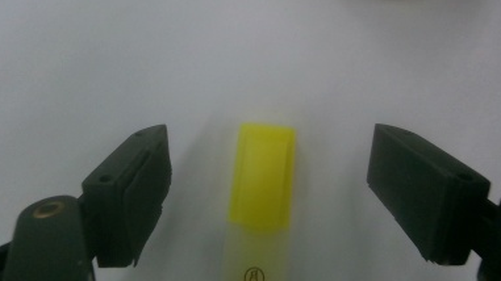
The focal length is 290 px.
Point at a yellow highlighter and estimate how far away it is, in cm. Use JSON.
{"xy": [257, 244], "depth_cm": 10.5}
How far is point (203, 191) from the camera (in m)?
0.122
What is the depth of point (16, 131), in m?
0.126
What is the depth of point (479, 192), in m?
0.063
